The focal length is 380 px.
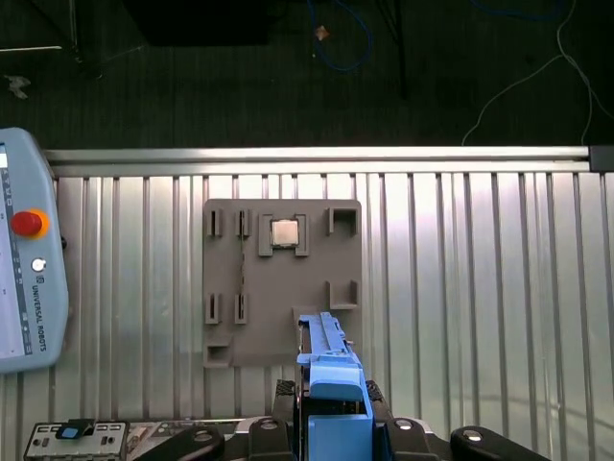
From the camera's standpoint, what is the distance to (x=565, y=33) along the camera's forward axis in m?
1.440

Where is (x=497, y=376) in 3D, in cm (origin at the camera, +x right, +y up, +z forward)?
(25.9, -19.3, 51.3)

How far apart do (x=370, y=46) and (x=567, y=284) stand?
1.159 m

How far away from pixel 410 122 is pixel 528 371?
3.449 feet

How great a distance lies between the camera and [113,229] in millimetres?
500

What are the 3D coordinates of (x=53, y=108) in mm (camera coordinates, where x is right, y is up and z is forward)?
(-891, 444, 1316)

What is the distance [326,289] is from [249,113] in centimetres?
101.8

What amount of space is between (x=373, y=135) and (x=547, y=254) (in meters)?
0.931

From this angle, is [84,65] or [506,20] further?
[506,20]

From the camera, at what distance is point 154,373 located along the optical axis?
0.491m

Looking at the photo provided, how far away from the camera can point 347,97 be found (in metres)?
1.372

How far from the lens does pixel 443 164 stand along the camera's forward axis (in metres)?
0.526

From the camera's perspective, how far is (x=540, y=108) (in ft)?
4.635

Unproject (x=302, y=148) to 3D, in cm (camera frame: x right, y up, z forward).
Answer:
(-0.6, 11.8, 51.7)

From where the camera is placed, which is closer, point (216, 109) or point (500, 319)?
point (500, 319)

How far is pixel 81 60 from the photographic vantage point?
1217mm

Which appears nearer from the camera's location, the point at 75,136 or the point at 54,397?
the point at 54,397

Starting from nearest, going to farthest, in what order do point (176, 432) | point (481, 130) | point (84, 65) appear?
point (176, 432), point (84, 65), point (481, 130)

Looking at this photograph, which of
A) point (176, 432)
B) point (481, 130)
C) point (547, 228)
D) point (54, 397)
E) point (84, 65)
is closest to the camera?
point (176, 432)

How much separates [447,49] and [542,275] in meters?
1.174

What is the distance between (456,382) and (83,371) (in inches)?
19.37

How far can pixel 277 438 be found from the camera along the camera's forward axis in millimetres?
101

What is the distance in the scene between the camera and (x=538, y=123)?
140.9cm
